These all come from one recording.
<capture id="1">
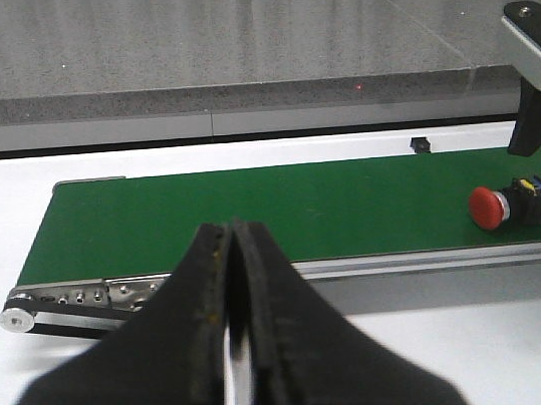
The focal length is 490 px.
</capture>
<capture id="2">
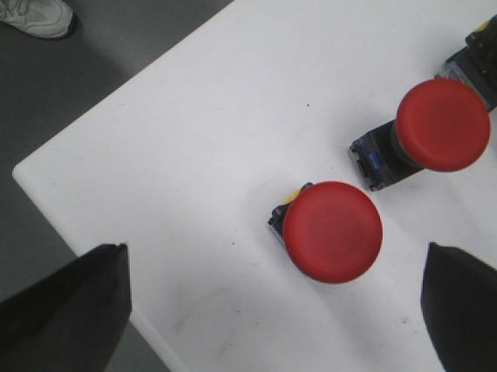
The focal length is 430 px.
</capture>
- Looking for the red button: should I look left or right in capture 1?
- Right.
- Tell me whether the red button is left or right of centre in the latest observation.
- Right.
